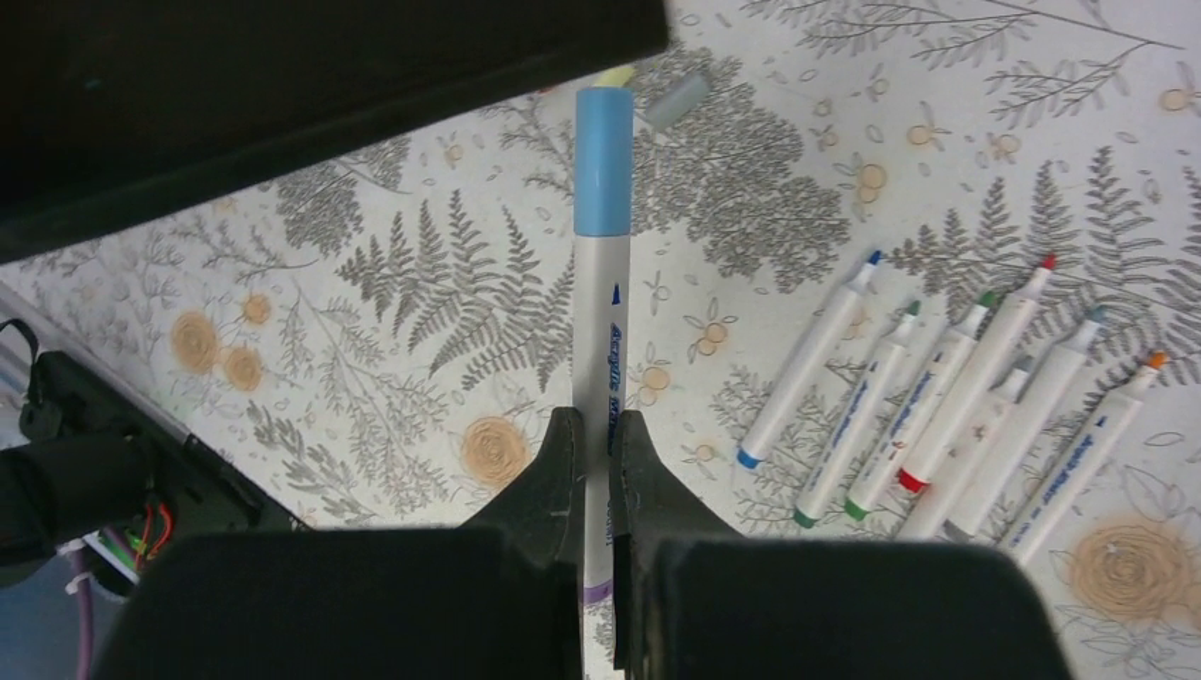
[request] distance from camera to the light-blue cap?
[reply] 12.4 cm
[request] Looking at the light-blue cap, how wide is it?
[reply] 1.2 cm
